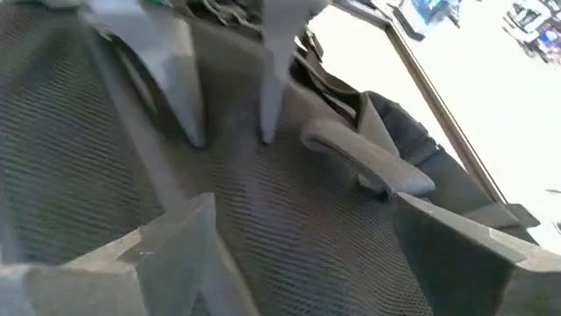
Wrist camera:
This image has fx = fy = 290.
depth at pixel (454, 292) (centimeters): 7.4
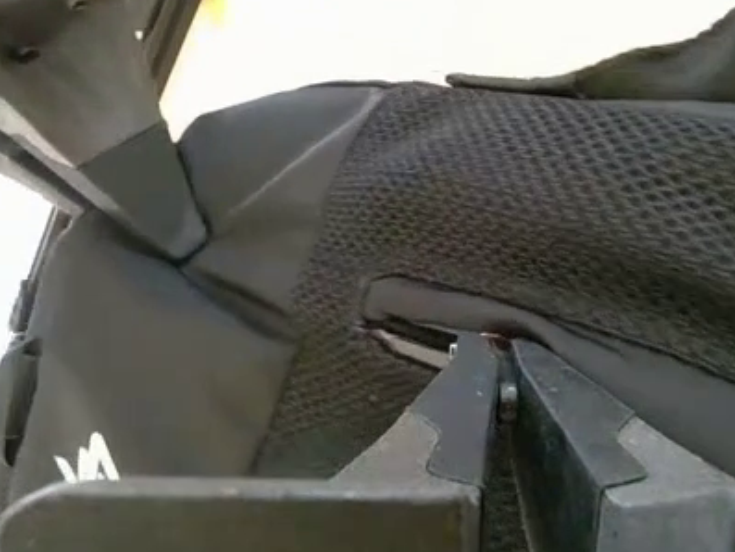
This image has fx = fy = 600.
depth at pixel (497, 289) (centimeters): 12.2
